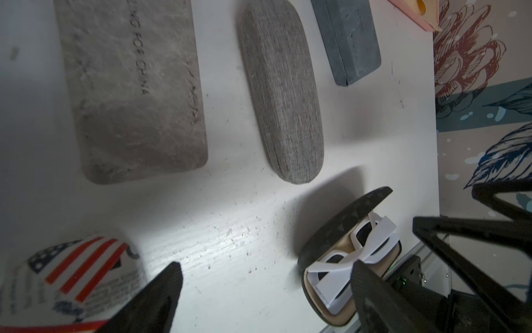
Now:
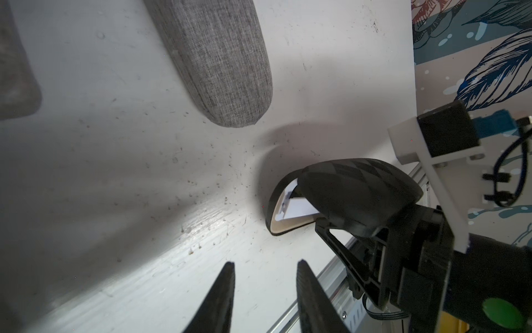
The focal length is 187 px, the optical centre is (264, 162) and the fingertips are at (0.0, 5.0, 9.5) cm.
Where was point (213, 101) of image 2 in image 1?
[288, 168]
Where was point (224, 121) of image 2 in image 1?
[291, 180]
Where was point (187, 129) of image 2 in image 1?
[261, 180]
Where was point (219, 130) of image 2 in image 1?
[281, 182]
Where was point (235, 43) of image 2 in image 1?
[307, 133]
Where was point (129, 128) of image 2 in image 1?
[230, 177]
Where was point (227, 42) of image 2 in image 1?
[303, 133]
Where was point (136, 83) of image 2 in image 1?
[239, 148]
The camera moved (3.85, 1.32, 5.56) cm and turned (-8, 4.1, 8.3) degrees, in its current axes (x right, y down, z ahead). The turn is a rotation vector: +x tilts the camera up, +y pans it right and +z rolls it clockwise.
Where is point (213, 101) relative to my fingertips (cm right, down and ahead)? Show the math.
In image 1: (288, 168)
Lens distortion: small
With the camera's turn undone = (288, 168) rotated by (8, -4.1, -8.3) degrees = (273, 139)
Disparity in x = 273 - 213 = 60 px
Pixels from centre = 273 - 264 = 9 px
Depth = (focal length * move right - pixels from centre * move ahead) / disparity = (187 * 3.85 - 9 * 5.56) / 60 = (719.95 - 50.04) / 60 = 669.91 / 60 = 11.2 cm
Right of the camera ≈ -3.1 cm
Down from the camera ≈ -3.4 cm
Offset = (right, down, depth) - fingertips = (-3.1, -3.4, 11.2) - (0.0, 5.0, 9.5) = (-3.1, -8.4, 1.7) cm
If I closed now, would that point be between the fingertips? no
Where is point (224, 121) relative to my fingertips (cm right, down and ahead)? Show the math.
In image 1: (291, 180)
Lens distortion: small
With the camera's turn undone = (291, 180) rotated by (8, -4.1, -8.3) degrees = (278, 151)
Disparity in x = 278 - 224 = 54 px
Pixels from centre = 278 - 264 = 14 px
Depth = (focal length * move right - pixels from centre * move ahead) / disparity = (187 * 3.85 - 14 * 5.56) / 54 = (719.95 - 77.84) / 54 = 642.11 / 54 = 11.9 cm
Right of the camera = (x - centre x) * depth / focal length = (224 - 264) * 11.9 / 187 = -2.5 cm
Down from the camera = (y - centre y) * depth / focal length = (121 - 162) * 11.9 / 187 = -2.6 cm
Offset = (right, down, depth) - fingertips = (-2.5, -2.6, 11.9) - (0.0, 5.0, 9.5) = (-2.5, -7.6, 2.4) cm
If I closed now, would that point be between the fingertips? no
